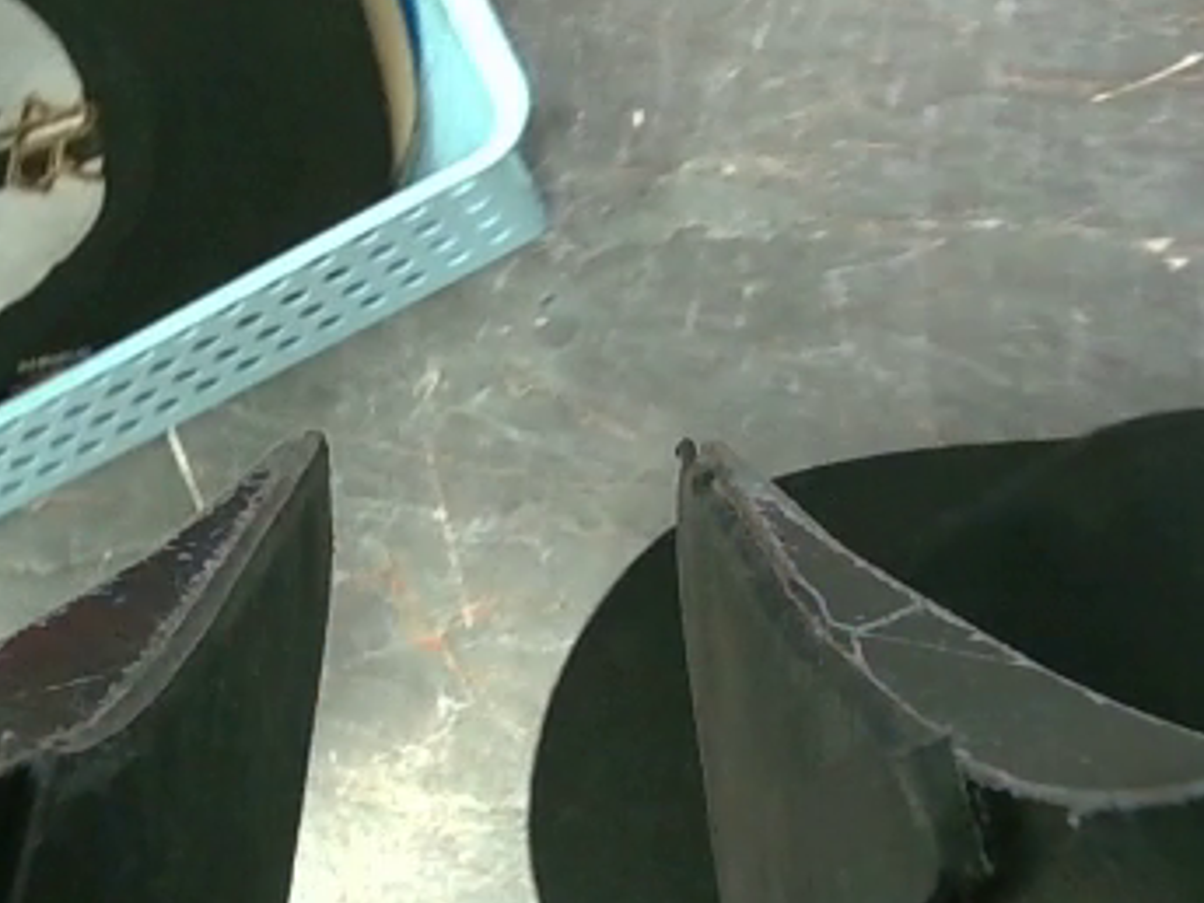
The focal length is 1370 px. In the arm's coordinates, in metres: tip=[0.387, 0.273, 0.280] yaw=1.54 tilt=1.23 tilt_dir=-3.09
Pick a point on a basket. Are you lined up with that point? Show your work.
Basket: at (467, 204)
Going straight down, the gripper lands at: (722, 685)
Error right in the picture ~ -0.060 m
Error up in the picture ~ 0.130 m
Picture right, in the arm's axes = (cos(yaw), sin(yaw)) = (cos(1.54), sin(1.54)) = (0.031, 1.000)
Picture up, in the arm's axes = (-sin(yaw), cos(yaw)) = (-1.000, 0.031)
Move = error right * picture right + error up * picture up = -0.060 * (0.031, 1.000) + 0.130 * (-1.000, 0.031) = (-0.132, -0.056) m
Goal = tip + move = (0.387, 0.273) + (-0.132, -0.056) = (0.255, 0.217) m
Distance to move = sqrt((-0.132)**2 + (-0.056)**2) = 0.143 m
Lined up (within 0.02 m)? 0.143 >= 0.02, so no
